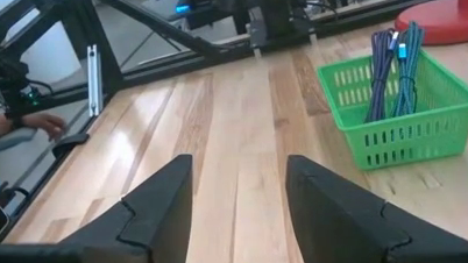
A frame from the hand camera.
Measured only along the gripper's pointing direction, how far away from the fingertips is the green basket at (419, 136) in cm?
18.8 centimetres
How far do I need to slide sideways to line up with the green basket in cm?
right 16.9 centimetres
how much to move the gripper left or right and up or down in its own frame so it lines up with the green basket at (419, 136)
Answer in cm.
right 16.9 centimetres, down 8.0 centimetres
